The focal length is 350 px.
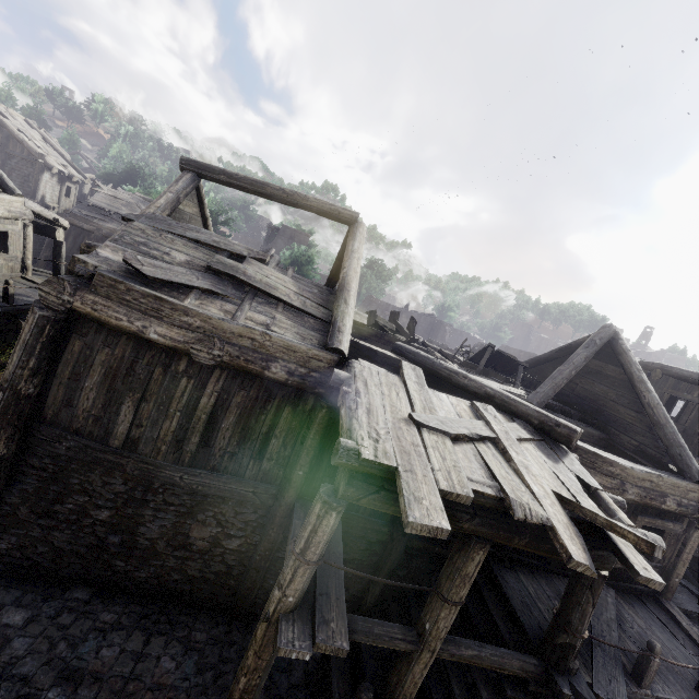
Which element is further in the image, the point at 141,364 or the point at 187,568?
the point at 187,568

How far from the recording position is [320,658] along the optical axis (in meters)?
7.09

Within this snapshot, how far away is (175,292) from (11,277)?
12558 mm

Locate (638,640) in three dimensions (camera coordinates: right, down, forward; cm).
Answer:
(583, 588, 705)

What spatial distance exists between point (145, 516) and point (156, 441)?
1538mm

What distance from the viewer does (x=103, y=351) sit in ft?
19.7

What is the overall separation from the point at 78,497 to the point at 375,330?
956 cm

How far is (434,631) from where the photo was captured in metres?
5.14

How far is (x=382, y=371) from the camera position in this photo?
6.61 m

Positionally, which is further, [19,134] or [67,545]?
[19,134]

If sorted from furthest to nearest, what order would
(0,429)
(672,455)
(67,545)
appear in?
1. (672,455)
2. (67,545)
3. (0,429)

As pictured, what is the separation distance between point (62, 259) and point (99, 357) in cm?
1388

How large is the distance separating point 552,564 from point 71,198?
4049 cm

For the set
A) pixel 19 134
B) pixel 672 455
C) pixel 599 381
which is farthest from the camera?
pixel 19 134

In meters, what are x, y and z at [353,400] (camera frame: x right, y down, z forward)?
(0.06, 0.78, 5.36)

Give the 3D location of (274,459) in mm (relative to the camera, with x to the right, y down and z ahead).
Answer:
(-1454, 2133, 6793)

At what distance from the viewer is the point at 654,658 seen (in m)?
5.96

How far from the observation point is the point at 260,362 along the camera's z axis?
246 inches

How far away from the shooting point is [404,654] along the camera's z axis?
5348 mm

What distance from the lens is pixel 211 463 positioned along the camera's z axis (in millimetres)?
6621

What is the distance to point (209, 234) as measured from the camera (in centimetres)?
760

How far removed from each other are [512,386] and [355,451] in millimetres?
8716

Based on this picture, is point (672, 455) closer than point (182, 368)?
No
